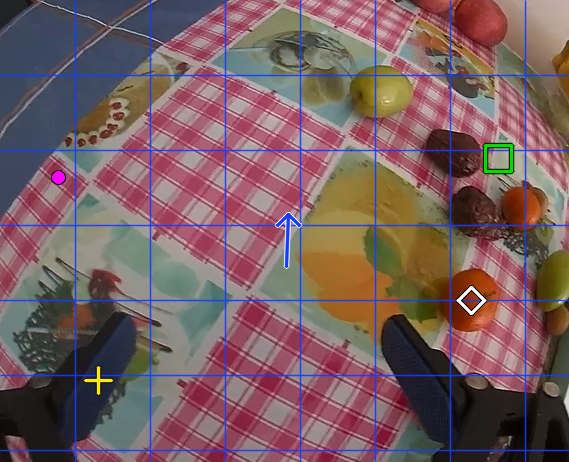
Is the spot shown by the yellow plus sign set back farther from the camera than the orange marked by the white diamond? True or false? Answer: false
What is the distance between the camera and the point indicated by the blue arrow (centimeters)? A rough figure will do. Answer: 18 centimetres
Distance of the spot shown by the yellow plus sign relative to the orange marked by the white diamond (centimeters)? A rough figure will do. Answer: 18 centimetres
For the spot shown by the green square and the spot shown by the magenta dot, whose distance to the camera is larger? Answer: the spot shown by the green square
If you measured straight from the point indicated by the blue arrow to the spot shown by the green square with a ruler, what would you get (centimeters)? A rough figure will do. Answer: 21 centimetres
